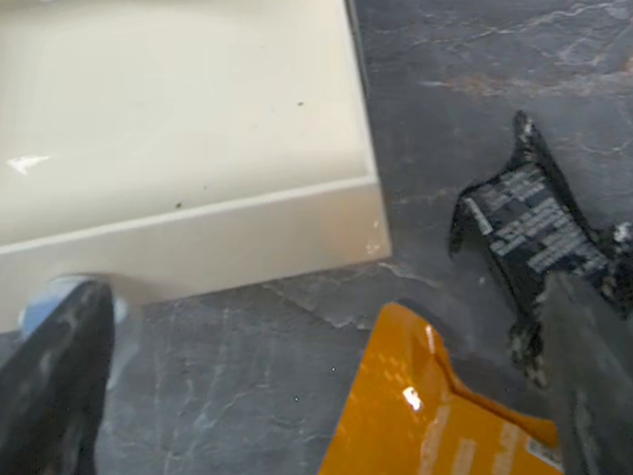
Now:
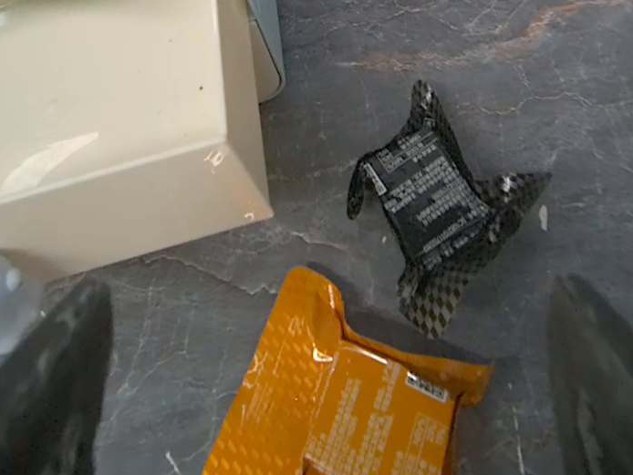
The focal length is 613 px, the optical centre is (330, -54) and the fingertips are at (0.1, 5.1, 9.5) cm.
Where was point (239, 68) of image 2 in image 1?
[360, 91]
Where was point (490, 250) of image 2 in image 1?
[610, 307]
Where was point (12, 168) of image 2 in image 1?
[106, 177]
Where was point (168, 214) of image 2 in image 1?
[286, 246]
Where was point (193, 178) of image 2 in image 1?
[327, 212]
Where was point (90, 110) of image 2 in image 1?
[185, 118]
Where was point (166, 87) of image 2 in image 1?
[264, 100]
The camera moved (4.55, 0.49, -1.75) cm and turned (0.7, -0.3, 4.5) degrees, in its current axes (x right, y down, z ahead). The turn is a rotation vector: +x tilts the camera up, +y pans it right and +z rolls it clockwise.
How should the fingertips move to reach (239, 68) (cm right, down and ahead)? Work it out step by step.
Same point in image 1: (360, 91)
Lens distortion: small
With the camera's turn undone = (360, 91) rotated by (-0.7, 0.3, -4.5) degrees = (375, 96)
Disparity in x = 375 - 239 = 136 px
Pixels from centre = 375 - 330 = 45 px
Depth = (focal length * move right - pixels from centre * move ahead) / disparity = (613 * 4.55 - 45 * (-1.75)) / 136 = (2789.15 - (-78.75)) / 136 = 2867.9 / 136 = 21.1 cm
Right of the camera ≈ -3.1 cm
Down from the camera ≈ 3.9 cm
From the fingertips = (right, down, depth) - fingertips = (-3.1, 3.9, 21.1) - (0.1, 5.1, 9.5) = (-3.2, -1.2, 11.6) cm
Would the fingertips close on that exact spot? no
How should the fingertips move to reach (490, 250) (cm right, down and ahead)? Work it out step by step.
Same point in image 1: (610, 307)
Lens distortion: small
With the camera's turn undone = (610, 307) rotated by (-0.7, 0.3, -4.5) degrees = (644, 295)
Disparity in x = 644 - 490 = 154 px
Pixels from centre = 644 - 330 = 314 px
Depth = (focal length * move right - pixels from centre * move ahead) / disparity = (613 * 4.55 - 314 * (-1.75)) / 154 = (2789.15 - (-549.5)) / 154 = 3338.65 / 154 = 21.7 cm
Right of the camera ≈ 5.7 cm
Down from the camera ≈ 10.0 cm
From the fingertips = (right, down, depth) - fingertips = (5.7, 10.0, 21.7) - (0.1, 5.1, 9.5) = (5.6, 4.9, 12.2) cm
Would the fingertips close on that exact spot? no
